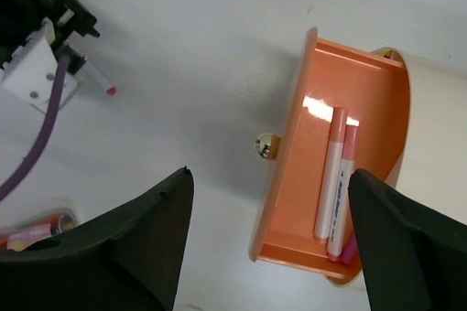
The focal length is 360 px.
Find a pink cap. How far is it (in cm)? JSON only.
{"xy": [351, 137], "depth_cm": 31.4}
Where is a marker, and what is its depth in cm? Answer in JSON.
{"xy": [341, 113], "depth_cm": 31.6}
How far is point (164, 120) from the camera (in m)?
0.489
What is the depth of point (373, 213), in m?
0.115
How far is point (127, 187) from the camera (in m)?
0.492
